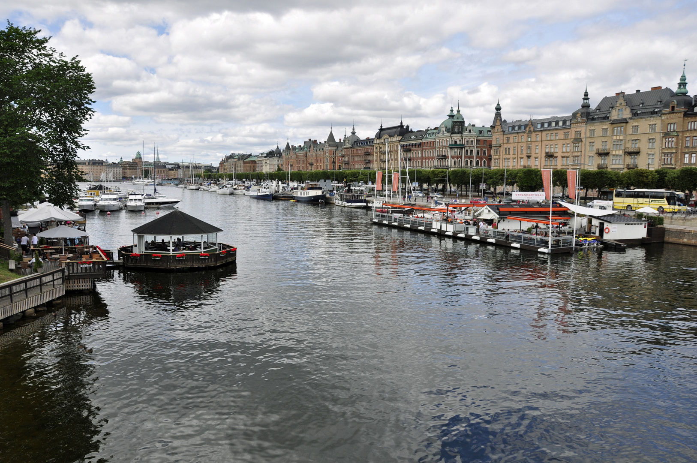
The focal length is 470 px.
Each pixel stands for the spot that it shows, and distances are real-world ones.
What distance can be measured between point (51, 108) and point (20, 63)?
446 cm

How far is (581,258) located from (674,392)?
3365 cm

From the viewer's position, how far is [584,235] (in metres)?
59.9

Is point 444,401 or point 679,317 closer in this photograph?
point 444,401

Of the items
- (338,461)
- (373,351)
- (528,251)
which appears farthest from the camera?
(528,251)

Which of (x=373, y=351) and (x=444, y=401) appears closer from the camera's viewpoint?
(x=444, y=401)

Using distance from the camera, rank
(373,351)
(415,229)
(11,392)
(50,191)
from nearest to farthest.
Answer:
(11,392) < (373,351) < (50,191) < (415,229)

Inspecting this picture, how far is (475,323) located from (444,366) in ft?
22.4

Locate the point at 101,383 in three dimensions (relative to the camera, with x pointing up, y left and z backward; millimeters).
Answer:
(-6244, 10125, -19156)

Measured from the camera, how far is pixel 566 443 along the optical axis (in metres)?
15.9

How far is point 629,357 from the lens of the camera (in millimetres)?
22984

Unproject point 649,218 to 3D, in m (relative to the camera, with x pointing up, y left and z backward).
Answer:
(1.83, -42.19, -65.50)

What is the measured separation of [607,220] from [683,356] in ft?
137

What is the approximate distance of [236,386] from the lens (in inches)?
757

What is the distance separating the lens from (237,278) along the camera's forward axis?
126 feet

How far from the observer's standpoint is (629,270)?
4416 cm

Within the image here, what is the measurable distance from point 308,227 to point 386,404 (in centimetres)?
6046

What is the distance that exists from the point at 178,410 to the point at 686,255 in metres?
58.3

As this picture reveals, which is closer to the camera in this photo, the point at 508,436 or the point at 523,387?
the point at 508,436

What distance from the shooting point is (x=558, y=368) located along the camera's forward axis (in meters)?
21.7

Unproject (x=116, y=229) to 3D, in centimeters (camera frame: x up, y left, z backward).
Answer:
(23, 3516, -7081)

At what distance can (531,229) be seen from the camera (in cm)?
5994

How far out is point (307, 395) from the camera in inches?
734
